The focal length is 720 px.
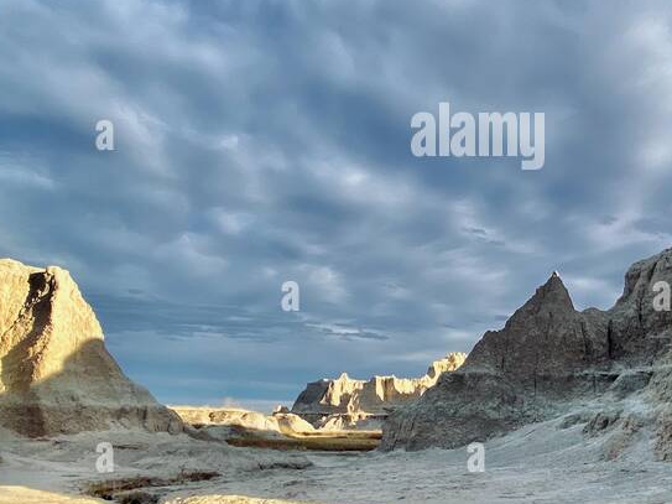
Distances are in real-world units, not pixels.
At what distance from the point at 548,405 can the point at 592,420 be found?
42.7 feet

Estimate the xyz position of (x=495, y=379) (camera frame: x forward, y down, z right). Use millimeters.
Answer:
(50873, 9112, 11643)

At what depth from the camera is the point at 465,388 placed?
5088 centimetres

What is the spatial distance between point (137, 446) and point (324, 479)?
50.1 feet

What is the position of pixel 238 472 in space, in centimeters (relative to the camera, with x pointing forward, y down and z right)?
(3824, 1082, -440)

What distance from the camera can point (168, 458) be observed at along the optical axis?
3929 centimetres

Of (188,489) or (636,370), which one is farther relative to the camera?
(636,370)

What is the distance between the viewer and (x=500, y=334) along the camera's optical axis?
178ft

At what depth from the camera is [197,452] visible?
136 ft

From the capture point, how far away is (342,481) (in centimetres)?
3044

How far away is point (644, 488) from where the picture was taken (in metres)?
21.1

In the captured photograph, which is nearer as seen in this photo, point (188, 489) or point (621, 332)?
point (188, 489)

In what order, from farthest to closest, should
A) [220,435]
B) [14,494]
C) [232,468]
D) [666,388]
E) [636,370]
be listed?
[220,435], [636,370], [232,468], [666,388], [14,494]

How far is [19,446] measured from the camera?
139ft

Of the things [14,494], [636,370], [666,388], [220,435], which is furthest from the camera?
[220,435]

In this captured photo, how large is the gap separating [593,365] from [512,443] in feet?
50.2

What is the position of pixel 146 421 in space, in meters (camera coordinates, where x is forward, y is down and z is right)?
(48.63, 10.32, -11.09)

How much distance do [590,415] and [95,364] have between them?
30.8 meters

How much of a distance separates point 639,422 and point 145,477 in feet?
69.9

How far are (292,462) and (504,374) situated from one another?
17.1 m

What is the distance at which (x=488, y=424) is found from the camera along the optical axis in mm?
47549

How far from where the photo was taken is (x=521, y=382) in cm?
5156

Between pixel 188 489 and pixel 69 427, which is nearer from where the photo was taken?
pixel 188 489
